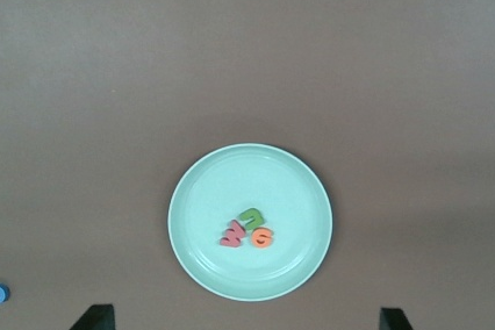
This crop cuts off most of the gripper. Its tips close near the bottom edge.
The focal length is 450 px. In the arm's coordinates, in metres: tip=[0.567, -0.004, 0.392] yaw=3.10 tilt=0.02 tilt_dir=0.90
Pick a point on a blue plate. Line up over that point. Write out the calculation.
Blue plate: at (237, 178)
Going straight down, the gripper lands at: (273, 160)
Error right in the image ≈ -0.044 m
Error up in the image ≈ -0.023 m
Image right, in the arm's axes = (cos(yaw), sin(yaw)) = (cos(3.10), sin(3.10)) = (-0.999, 0.042)
Image up, in the arm's axes = (-sin(yaw), cos(yaw)) = (-0.042, -0.999)
Move = error right × image right + error up × image up = -0.044 × (-0.999, 0.042) + (-0.023) × (-0.042, -0.999) = (0.045, 0.021) m
New position = tip + move = (0.567, -0.004) + (0.045, 0.021) = (0.612, 0.017) m
Length of the move = √(0.045² + 0.021²) = 0.050 m
Already lined up (within 0.02 m)? 0.050 ≥ 0.02, so no
